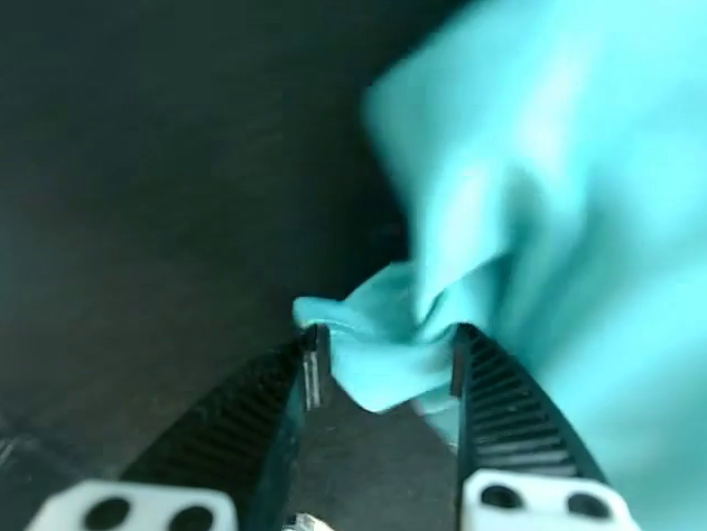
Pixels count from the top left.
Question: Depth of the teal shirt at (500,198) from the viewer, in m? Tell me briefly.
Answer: Seen from the camera, the teal shirt at (500,198) lies at a depth of 0.117 metres.

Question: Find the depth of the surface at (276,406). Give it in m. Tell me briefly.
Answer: The surface at (276,406) appears at a camera distance of 0.100 metres.

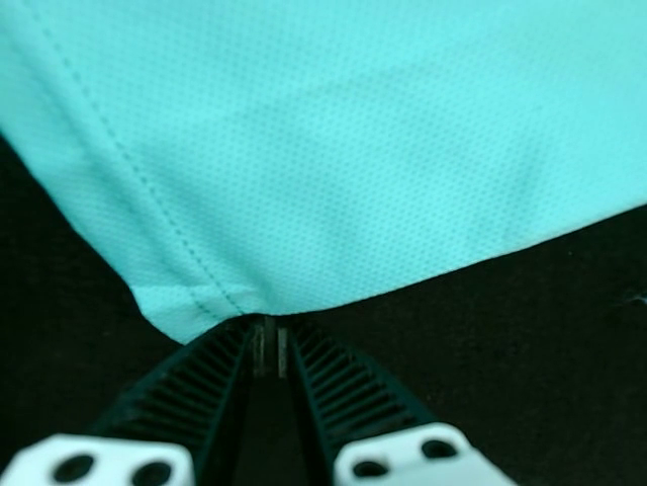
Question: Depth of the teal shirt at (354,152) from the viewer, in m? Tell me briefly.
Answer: Seen from the camera, the teal shirt at (354,152) lies at a depth of 0.111 metres.

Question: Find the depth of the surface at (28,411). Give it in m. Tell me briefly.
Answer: The surface at (28,411) appears at a camera distance of 0.141 metres.

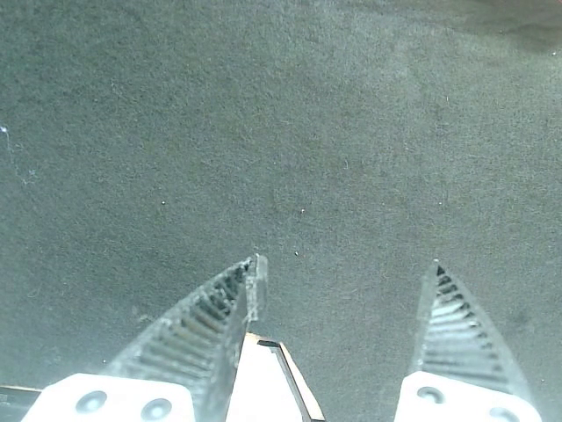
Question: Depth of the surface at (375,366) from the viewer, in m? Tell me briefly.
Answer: Seen from the camera, the surface at (375,366) lies at a depth of 0.262 metres.

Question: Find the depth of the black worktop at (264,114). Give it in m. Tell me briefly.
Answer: The black worktop at (264,114) appears at a camera distance of 0.237 metres.

